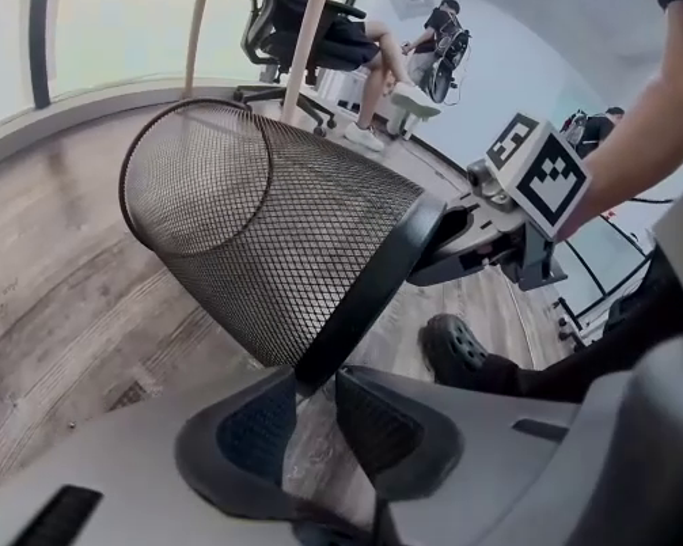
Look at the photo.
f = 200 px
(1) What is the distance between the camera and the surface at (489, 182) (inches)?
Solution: 7 inches.
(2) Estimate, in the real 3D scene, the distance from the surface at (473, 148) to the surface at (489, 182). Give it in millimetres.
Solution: 3513 millimetres.
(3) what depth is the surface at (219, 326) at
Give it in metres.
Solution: 0.25 metres.
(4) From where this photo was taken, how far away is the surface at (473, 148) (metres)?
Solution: 2.56 metres.
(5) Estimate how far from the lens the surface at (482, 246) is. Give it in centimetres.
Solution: 17 centimetres.
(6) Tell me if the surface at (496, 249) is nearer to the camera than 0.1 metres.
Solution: No.
